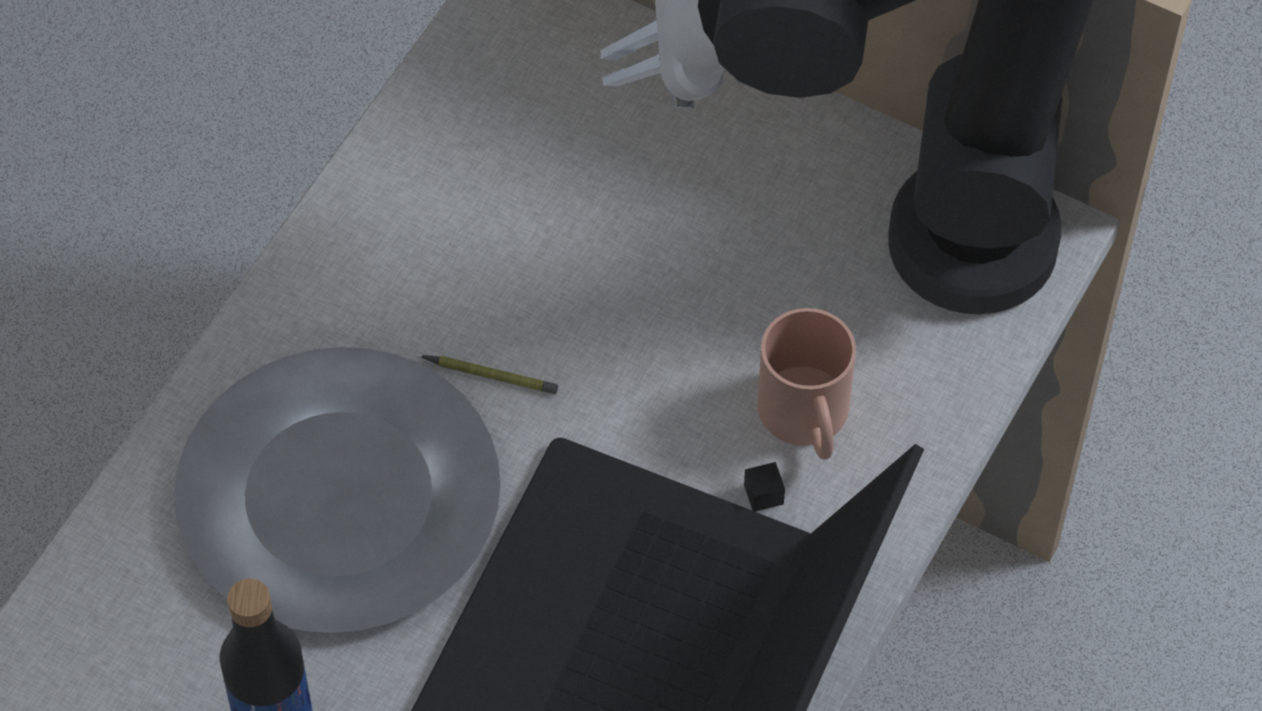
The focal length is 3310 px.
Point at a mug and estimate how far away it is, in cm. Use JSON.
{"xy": [806, 378], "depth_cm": 269.8}
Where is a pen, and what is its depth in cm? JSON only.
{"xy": [492, 373], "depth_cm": 269.4}
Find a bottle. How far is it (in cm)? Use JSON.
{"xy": [261, 655], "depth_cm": 238.0}
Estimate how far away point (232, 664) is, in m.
2.40
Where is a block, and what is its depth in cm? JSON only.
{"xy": [764, 486], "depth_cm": 262.1}
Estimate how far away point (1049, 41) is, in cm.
245.5
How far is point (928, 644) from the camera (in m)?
3.26
